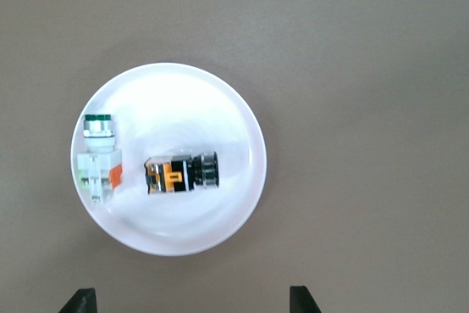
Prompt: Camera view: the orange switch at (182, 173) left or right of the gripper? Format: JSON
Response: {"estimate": "left"}

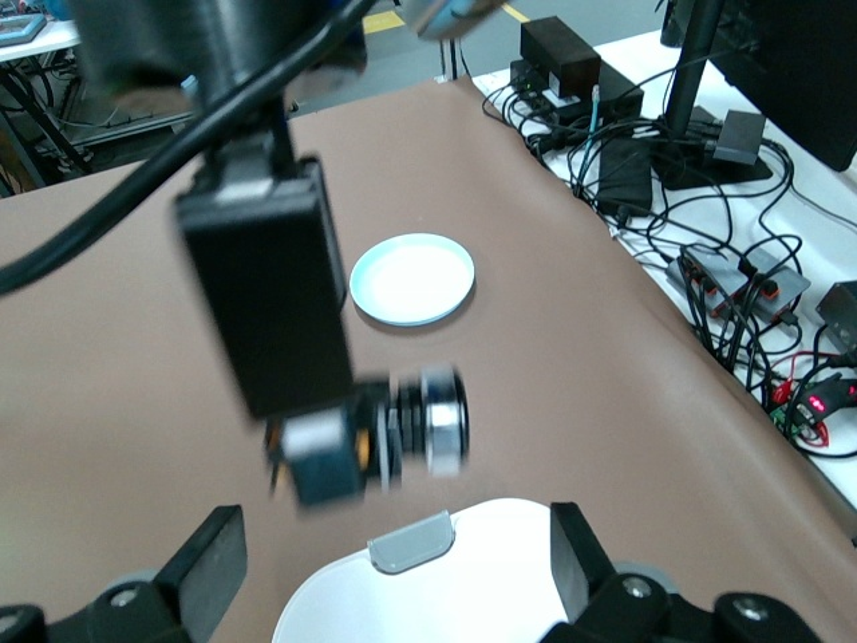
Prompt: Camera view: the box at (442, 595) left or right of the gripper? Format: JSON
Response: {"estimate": "right"}

